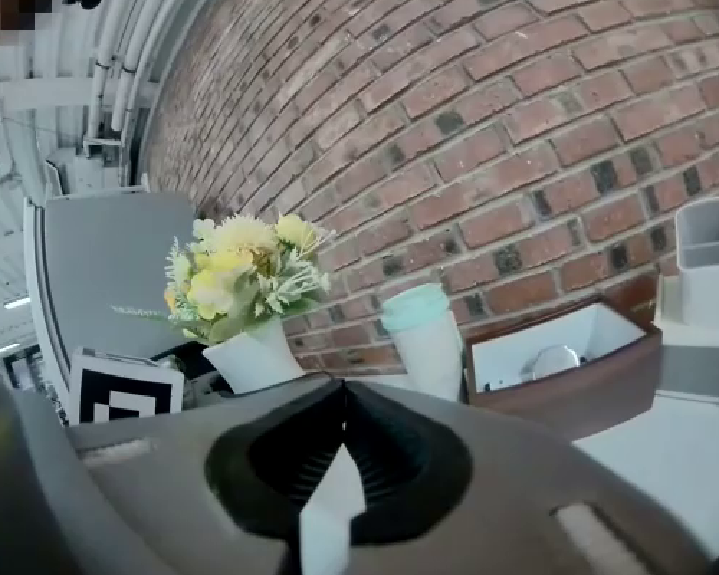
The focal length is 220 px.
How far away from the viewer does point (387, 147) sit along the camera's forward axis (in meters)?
0.351

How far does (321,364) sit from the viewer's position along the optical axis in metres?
0.604

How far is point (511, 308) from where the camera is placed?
0.334 m

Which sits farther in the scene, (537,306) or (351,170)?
(351,170)

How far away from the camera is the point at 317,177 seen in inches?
17.21

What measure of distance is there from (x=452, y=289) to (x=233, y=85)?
0.867m

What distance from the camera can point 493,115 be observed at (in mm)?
256

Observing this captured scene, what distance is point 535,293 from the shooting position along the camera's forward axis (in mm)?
309

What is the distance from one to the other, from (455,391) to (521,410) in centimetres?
9.8

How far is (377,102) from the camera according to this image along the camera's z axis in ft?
1.079

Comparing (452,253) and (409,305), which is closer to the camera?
(409,305)

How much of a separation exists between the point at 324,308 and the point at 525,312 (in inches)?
16.69

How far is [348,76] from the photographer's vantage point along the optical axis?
1.085 feet

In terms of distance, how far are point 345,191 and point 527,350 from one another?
0.413 metres

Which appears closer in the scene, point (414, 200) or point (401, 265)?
point (414, 200)

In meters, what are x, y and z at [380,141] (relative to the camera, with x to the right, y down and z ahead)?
(0.043, -0.267, 0.353)

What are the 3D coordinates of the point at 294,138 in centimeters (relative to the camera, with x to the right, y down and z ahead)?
(-14.9, -35.2, 43.5)
